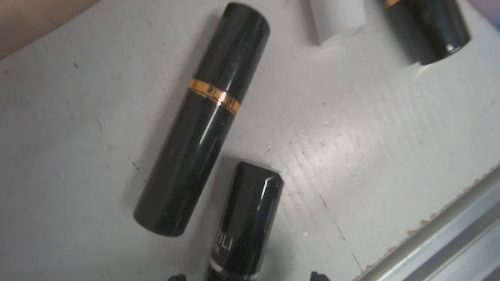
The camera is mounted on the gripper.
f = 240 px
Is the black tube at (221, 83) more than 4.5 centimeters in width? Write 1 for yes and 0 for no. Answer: 0
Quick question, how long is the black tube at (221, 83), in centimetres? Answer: around 8.2 centimeters
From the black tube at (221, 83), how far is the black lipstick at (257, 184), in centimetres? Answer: around 3.7 centimeters
